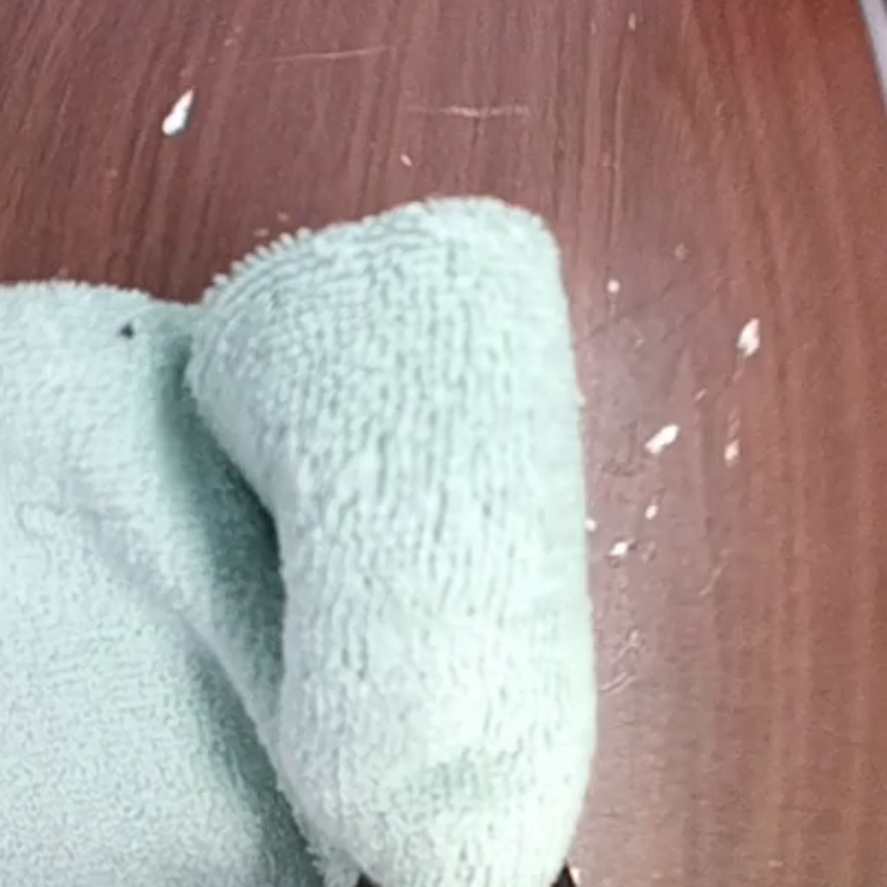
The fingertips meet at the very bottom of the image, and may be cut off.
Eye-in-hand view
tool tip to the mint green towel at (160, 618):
2.1 inches.
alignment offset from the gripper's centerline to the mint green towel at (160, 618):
Left 1.6 inches; up 1.3 inches.
